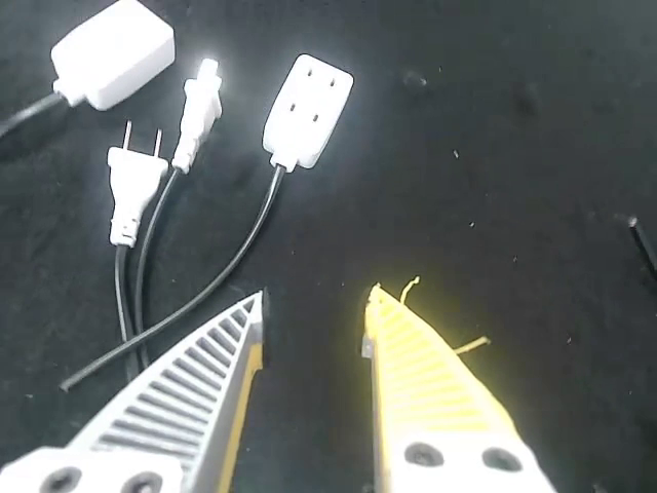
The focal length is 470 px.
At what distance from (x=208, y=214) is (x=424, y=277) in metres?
0.105

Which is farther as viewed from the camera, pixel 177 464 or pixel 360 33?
pixel 360 33

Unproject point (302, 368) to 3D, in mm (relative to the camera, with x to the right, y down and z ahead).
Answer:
(-6, 53, 194)

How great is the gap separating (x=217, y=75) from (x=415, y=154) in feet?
0.362

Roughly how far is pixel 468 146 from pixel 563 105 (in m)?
0.079

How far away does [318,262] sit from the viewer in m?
0.214

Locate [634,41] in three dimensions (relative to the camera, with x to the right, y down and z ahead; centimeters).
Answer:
(22.4, -13.9, 32.7)

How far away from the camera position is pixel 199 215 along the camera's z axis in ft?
0.685

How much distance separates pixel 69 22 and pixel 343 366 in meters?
0.212

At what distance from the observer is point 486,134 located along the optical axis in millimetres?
265

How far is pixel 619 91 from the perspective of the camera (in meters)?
0.302

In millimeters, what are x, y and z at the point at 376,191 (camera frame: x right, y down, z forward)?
(30, -24, 235)

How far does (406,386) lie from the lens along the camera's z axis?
96 mm

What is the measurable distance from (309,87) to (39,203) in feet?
0.423

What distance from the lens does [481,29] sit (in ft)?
0.973

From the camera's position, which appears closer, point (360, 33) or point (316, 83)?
point (316, 83)

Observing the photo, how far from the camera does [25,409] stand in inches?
6.59

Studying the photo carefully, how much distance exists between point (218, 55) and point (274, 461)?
19.4 centimetres

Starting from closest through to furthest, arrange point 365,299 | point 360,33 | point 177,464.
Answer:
point 177,464 → point 365,299 → point 360,33

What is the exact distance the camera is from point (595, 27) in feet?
1.061

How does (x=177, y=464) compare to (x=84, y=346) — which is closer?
(x=177, y=464)

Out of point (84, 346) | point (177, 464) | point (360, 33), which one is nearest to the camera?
point (177, 464)

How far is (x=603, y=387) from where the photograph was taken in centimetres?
21.9
